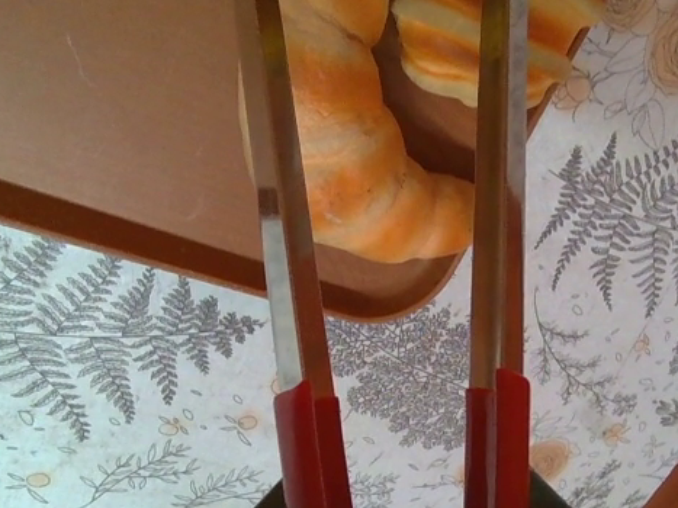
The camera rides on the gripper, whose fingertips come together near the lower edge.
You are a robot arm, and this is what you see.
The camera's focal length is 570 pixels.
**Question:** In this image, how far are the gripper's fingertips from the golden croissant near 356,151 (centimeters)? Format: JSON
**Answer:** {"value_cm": 10.8}

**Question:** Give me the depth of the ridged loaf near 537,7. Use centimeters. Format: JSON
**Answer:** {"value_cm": 16.7}

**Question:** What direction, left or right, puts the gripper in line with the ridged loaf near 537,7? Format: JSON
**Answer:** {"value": "right"}

